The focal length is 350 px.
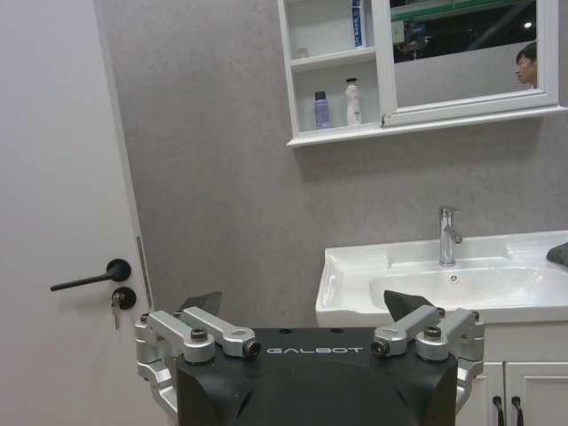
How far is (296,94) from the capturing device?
0.83 metres

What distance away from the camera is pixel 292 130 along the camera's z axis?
0.81 metres

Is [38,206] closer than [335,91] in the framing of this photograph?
Yes

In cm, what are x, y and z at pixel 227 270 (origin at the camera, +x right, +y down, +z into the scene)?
(-16.1, 14.6, 96.7)

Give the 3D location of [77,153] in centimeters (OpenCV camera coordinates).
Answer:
(-31.5, -9.8, 52.3)

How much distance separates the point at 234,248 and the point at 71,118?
52.5cm

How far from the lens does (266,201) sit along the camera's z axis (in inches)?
35.85

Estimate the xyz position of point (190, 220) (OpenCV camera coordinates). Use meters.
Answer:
(-0.262, 0.008, 0.958)

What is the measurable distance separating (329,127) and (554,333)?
60.2 centimetres

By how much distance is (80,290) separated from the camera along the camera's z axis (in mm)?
567

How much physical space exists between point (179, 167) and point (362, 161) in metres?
0.48

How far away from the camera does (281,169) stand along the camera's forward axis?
888mm

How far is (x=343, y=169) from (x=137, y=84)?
0.59 m

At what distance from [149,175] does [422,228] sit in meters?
0.73

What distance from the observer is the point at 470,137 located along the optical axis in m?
0.80

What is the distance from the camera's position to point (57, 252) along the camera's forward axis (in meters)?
0.56

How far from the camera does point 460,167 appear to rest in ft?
2.68

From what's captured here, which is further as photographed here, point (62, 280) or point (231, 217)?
point (231, 217)

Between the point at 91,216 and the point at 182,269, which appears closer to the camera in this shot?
the point at 91,216

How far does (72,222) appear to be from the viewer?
545 mm

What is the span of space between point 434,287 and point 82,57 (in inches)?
30.51
